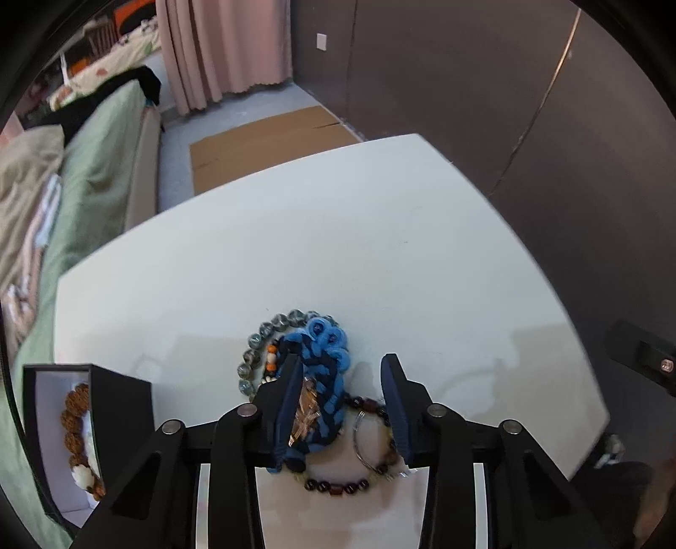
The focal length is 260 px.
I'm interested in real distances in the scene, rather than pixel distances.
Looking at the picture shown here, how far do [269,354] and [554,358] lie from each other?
206 mm

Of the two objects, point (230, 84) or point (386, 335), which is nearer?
point (386, 335)

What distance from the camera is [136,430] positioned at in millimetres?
101

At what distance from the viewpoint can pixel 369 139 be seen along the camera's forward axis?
898mm

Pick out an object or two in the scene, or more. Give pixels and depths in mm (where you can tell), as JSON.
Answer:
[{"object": "dark bead bracelet", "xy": [351, 486]}, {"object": "grey bead bracelet", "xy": [258, 342]}, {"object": "dark wall", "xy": [507, 106], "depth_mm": 356}, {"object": "brown bead bracelet", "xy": [72, 422]}, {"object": "white table", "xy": [338, 262], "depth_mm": 176}, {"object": "blue braided bracelet", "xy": [321, 372]}]

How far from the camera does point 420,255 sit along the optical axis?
0.18 metres

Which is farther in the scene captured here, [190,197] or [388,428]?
[190,197]

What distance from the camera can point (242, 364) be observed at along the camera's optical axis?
0.14 m

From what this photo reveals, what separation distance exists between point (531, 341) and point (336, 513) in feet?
0.58

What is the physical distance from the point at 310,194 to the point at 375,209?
5.5 centimetres

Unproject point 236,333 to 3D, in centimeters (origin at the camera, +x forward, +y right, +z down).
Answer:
(15.3, -6.5, 2.5)

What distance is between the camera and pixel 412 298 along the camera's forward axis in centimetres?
16.7

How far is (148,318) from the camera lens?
0.15 meters

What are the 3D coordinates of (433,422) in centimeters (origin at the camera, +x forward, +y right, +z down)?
(7.0, 2.9, 4.0)

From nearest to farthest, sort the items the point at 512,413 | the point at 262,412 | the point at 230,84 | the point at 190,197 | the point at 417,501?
the point at 262,412 → the point at 417,501 → the point at 512,413 → the point at 190,197 → the point at 230,84

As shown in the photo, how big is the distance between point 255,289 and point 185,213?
10.7 centimetres

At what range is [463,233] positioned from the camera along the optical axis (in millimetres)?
190

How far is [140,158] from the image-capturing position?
0.55 metres
